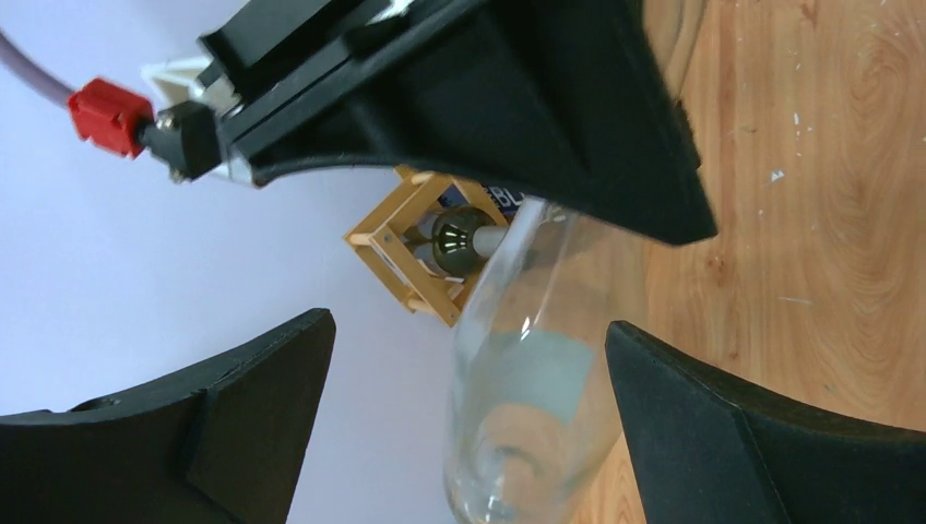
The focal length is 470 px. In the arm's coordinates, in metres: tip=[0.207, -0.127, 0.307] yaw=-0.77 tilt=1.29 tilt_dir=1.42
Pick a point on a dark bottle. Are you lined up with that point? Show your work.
Dark bottle: at (459, 235)
Spot straight below the gripper: (917, 310)
Gap right in the image ≈ -0.274 m
Gap up in the image ≈ 0.056 m
Image right, in the arm's axes = (cos(yaw), sin(yaw)) = (cos(-0.77), sin(-0.77)) = (0.718, -0.696)
Image up, in the arm's axes = (-sin(yaw), cos(yaw)) = (0.696, 0.718)
Move = gap right × image right + gap up × image up = -0.274 × (0.718, -0.696) + 0.056 × (0.696, 0.718) = (-0.158, 0.231) m
Target = tip + move = (0.207, -0.127) + (-0.158, 0.231) = (0.049, 0.104) m
Distance to move = √((-0.158)² + 0.231²) = 0.280 m
Lined up (within 0.02 m)? 0.280 ≥ 0.02, so no
